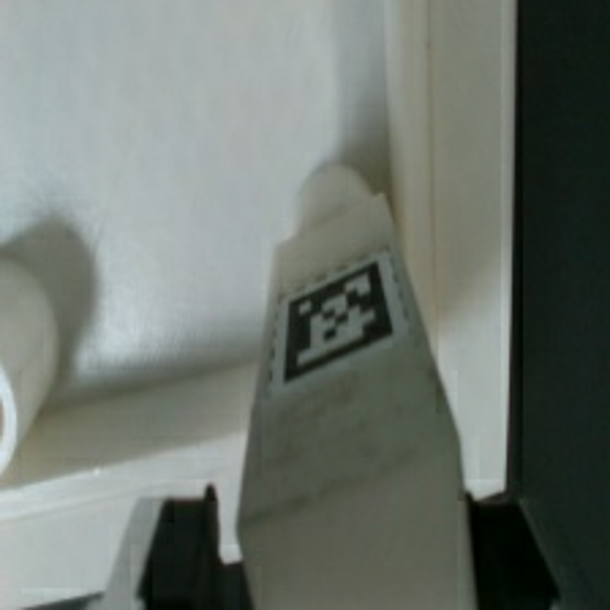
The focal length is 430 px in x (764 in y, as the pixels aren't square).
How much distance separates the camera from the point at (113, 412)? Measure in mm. 150 mm
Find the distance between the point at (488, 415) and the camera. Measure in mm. 129 mm
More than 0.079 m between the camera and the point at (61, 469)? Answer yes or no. yes
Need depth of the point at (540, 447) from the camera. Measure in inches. 6.5 in
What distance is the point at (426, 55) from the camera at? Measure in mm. 106 mm
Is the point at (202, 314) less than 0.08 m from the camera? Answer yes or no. no
